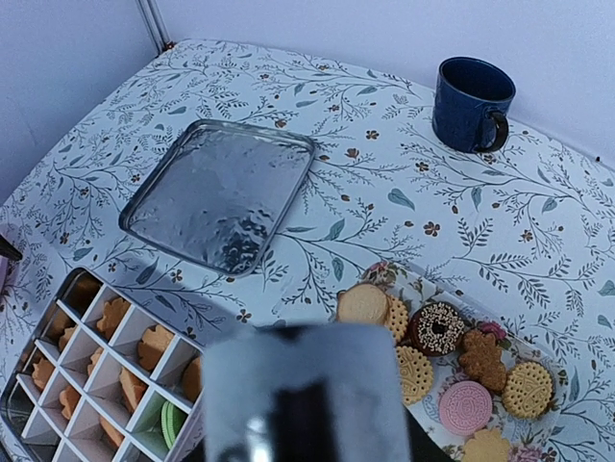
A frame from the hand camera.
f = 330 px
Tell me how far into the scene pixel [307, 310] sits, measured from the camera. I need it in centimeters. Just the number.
27.4
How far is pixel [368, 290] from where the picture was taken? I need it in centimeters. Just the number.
25.4
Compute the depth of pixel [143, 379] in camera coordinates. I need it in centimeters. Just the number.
20.0
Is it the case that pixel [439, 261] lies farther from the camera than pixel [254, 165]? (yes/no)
no
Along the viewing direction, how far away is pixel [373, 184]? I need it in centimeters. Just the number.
33.8
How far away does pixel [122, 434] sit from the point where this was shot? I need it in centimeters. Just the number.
19.3
